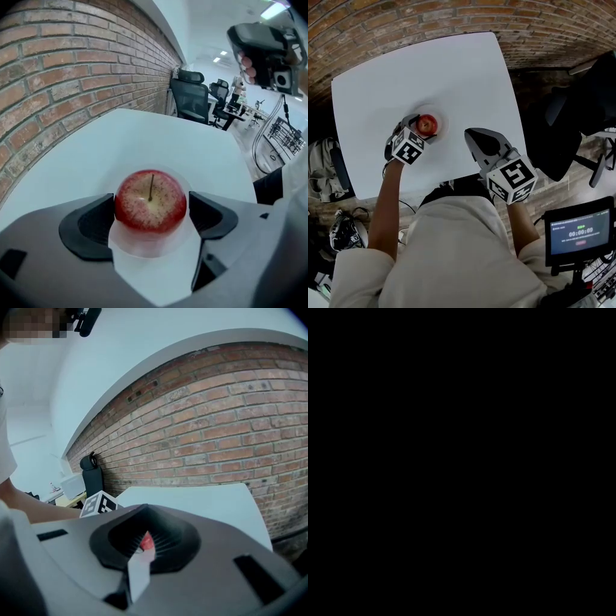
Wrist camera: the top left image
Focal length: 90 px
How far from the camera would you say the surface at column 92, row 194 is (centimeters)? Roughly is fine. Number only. 14
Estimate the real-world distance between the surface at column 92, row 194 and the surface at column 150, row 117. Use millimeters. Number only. 341
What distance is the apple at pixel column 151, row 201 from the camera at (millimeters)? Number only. 63
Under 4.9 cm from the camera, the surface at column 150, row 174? No.
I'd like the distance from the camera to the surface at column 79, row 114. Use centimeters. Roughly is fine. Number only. 27
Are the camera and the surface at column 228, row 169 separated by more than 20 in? No.
